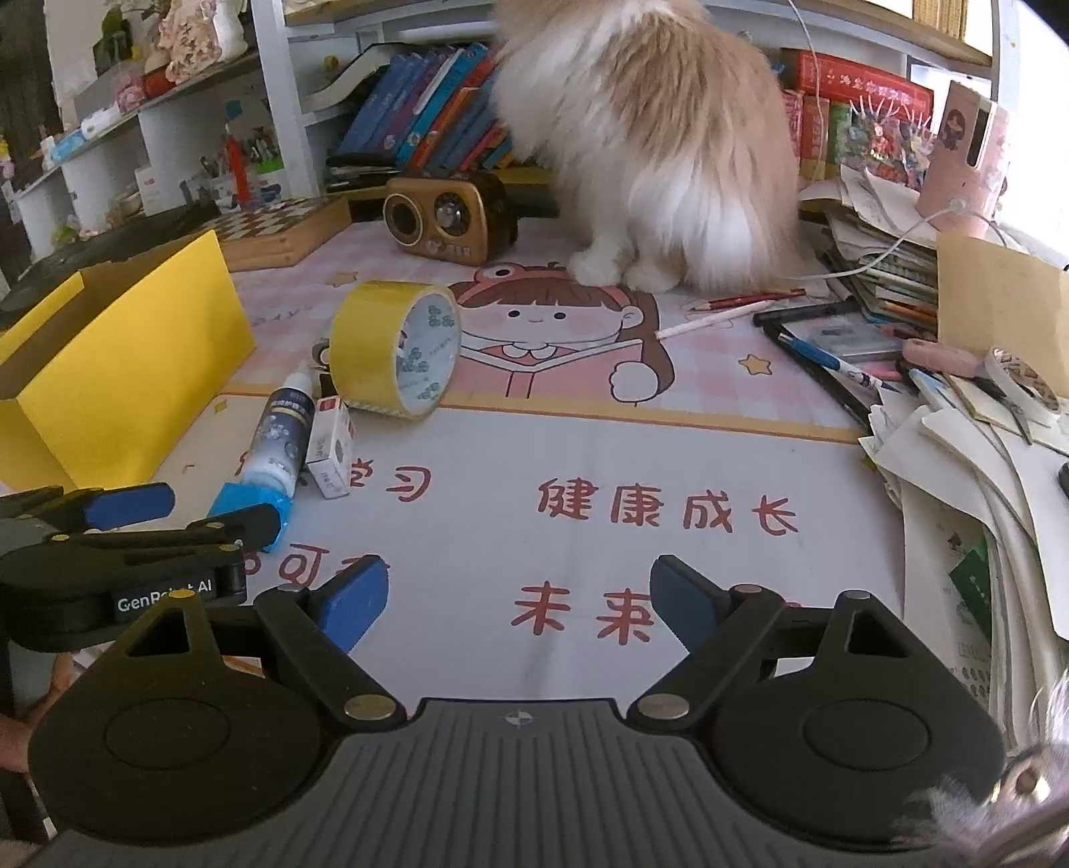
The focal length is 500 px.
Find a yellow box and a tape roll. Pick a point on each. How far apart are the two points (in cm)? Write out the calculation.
Yellow box: pixel (113, 366), depth: about 24.3 cm
Tape roll: pixel (395, 336), depth: about 24.7 cm
Difference in the image plane: about 19.9 cm
Depth difference = 24.7 - 24.3 = 0.4 cm
Straight-line distance = sqrt(difference in the image plane^2 + depth difference^2) = sqrt(19.9^2 + 0.4^2) = 19.9 cm
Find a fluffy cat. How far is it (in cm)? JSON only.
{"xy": [655, 115], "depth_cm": 27.7}
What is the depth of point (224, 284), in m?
0.343
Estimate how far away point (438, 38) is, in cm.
47.4
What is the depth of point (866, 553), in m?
0.207
